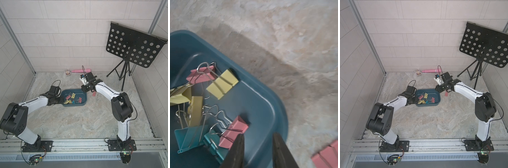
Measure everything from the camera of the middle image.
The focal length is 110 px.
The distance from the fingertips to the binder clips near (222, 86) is 13.8 centimetres.
